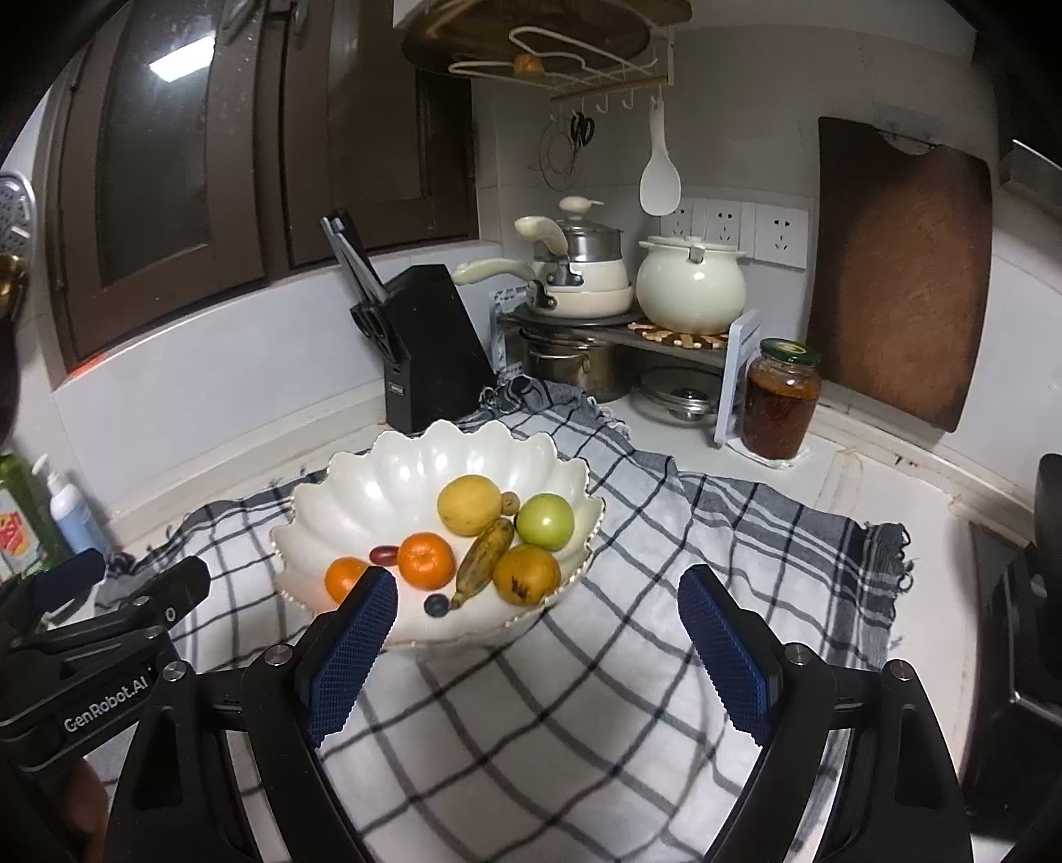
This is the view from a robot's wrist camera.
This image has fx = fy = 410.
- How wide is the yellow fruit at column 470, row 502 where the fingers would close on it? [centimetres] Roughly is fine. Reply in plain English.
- The estimated width of the yellow fruit at column 470, row 502 is 6 centimetres.
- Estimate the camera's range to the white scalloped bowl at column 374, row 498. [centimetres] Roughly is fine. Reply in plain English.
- The z-distance from the camera to the white scalloped bowl at column 374, row 498 is 41 centimetres.
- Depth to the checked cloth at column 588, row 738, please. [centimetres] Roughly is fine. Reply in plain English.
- Looking through the camera, the checked cloth at column 588, row 738 is about 22 centimetres away.
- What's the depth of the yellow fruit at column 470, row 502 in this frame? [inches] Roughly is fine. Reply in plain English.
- The distance between the lens and the yellow fruit at column 470, row 502 is 14 inches.
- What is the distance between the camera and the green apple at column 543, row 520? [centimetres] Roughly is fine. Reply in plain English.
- The green apple at column 543, row 520 is at a depth of 33 centimetres.
